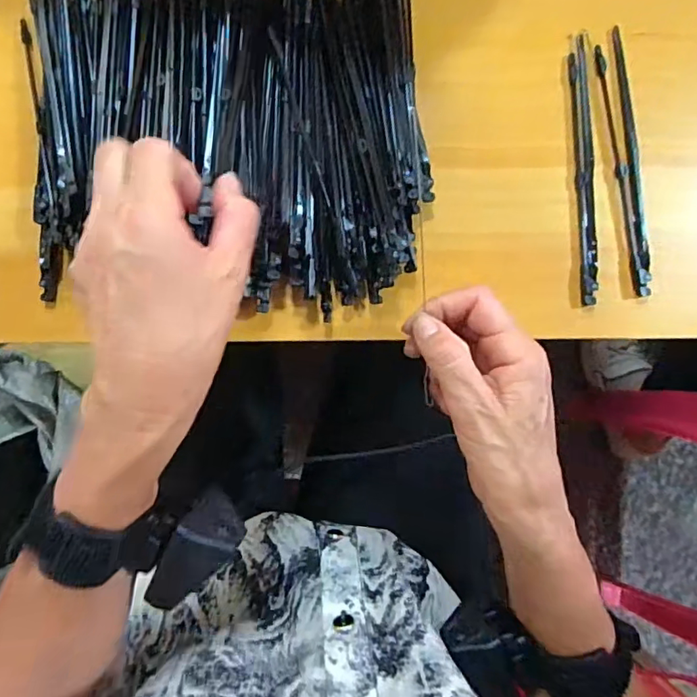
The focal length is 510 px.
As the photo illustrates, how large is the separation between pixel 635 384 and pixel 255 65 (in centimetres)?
75.3

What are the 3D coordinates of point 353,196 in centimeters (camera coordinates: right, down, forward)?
(0.3, -9.9, 32.4)

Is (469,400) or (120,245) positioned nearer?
(120,245)

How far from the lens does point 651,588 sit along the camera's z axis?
88.5 centimetres

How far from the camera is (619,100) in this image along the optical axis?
353 mm

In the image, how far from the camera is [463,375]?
0.850ft

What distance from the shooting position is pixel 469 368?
10.29 inches

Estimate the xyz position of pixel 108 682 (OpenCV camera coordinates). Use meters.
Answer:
(-0.162, 0.222, 0.352)

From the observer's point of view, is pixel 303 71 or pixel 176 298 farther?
pixel 303 71

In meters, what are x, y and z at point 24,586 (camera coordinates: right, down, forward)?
(-0.160, 0.116, 0.253)

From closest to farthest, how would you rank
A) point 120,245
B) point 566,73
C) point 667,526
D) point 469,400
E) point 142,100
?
1. point 120,245
2. point 469,400
3. point 142,100
4. point 566,73
5. point 667,526

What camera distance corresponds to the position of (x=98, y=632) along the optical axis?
0.274m

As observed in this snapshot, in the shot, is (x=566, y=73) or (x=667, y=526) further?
(x=667, y=526)

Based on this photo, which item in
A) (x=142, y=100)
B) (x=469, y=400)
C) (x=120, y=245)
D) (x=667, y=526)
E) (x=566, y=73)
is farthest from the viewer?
(x=667, y=526)

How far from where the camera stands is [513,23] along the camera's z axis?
1.162 ft

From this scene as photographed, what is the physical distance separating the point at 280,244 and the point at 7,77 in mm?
238

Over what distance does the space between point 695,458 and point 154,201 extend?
3.198 feet

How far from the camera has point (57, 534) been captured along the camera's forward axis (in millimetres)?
233

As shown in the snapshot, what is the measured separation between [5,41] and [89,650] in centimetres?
39.9

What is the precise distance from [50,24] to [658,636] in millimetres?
1121

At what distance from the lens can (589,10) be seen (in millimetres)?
353

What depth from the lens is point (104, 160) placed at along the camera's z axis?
223 mm

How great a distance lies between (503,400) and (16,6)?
0.419 metres
